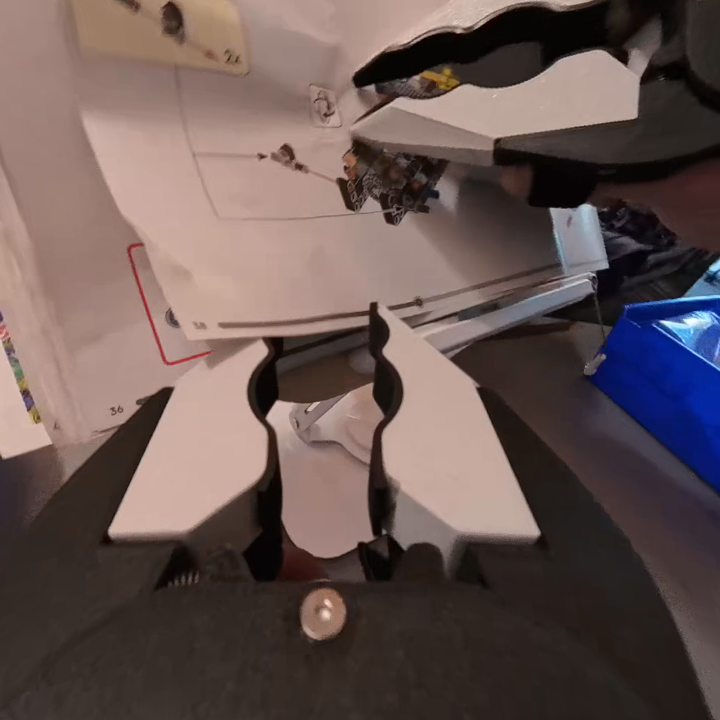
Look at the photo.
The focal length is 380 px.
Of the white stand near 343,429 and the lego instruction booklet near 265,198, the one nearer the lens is the lego instruction booklet.
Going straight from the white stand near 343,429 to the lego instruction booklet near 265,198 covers 9.5 inches.
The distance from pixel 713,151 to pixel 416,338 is 4.1 inches.
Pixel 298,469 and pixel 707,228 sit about 11.0 inches from each other.
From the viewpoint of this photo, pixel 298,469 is 12.2 inches away.
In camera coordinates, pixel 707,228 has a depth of 6.9 inches.
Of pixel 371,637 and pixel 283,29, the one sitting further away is pixel 283,29.
